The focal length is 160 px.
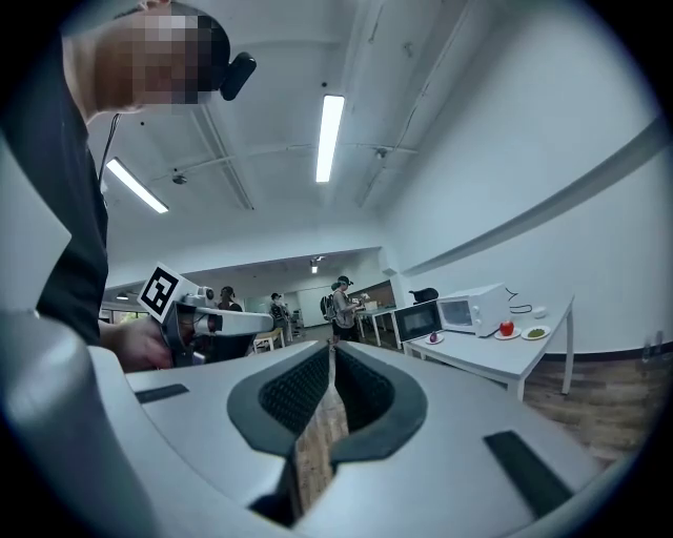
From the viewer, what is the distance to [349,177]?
2.81 meters

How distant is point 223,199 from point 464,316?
416.2cm

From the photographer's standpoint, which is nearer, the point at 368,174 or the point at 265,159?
the point at 265,159

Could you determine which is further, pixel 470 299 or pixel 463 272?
pixel 463 272

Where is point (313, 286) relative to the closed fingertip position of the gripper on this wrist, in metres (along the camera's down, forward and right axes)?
(0.611, 5.161, -0.690)

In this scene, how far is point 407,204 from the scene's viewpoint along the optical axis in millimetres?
2599

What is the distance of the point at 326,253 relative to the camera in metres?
3.25

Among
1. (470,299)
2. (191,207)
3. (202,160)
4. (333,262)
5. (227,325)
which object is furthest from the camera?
(333,262)

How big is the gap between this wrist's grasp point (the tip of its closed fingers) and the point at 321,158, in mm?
2190

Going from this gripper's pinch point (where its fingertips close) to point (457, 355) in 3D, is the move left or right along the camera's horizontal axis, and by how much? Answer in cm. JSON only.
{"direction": "right", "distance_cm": 62.6}

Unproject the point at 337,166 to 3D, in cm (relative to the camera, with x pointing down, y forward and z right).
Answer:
(-173.7, 248.9, 4.1)

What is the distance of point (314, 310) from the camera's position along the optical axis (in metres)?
5.13

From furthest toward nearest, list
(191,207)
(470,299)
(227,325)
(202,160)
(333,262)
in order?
(333,262) → (191,207) → (202,160) → (470,299) → (227,325)

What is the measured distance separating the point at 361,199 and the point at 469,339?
3358 millimetres

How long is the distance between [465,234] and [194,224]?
16.598 feet

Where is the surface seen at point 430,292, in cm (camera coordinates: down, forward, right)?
(26.9, 148.0, 98.7)

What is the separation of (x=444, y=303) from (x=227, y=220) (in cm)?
399.2

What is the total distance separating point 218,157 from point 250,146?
53.3cm

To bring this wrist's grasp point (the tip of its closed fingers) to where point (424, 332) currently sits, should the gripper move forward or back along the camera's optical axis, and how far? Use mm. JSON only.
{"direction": "forward", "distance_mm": 953}

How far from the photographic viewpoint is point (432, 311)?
3.560 feet

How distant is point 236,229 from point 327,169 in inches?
92.09

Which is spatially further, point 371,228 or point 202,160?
point 371,228

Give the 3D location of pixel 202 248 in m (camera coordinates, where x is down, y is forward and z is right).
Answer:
(-0.390, 2.836, -2.847)

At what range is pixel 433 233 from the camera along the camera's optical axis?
2.16 m

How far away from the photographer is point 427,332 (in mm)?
1056

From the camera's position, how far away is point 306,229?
3.28 metres

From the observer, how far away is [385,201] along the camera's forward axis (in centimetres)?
326.9
